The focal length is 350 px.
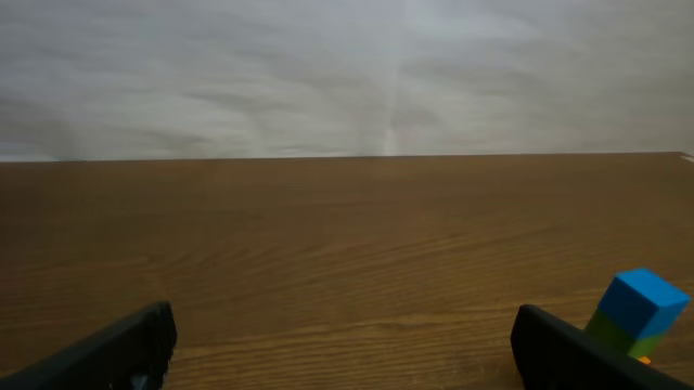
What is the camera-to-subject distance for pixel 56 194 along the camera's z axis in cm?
47.3

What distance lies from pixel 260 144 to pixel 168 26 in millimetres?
224

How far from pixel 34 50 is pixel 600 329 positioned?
71.3cm

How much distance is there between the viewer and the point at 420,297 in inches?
14.11

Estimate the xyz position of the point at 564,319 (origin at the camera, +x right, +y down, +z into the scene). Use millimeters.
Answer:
(224, 123, 347)

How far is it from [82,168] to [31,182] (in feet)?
0.22

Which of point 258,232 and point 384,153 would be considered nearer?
point 258,232

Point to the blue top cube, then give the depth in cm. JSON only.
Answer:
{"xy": [641, 308], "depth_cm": 21.5}

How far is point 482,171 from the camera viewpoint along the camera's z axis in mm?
657

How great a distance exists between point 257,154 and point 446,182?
0.34 m

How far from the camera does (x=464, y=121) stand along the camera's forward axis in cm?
69.1

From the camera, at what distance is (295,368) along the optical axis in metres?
0.28

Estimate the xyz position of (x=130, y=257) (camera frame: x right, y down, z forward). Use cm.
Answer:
(-22.4, 6.6, 37.5)

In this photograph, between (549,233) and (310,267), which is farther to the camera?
(549,233)

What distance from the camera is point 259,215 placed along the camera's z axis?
0.47 m

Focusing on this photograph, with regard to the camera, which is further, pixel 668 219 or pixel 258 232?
pixel 668 219

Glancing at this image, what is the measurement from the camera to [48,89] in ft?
1.67

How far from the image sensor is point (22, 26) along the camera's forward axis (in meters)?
0.47
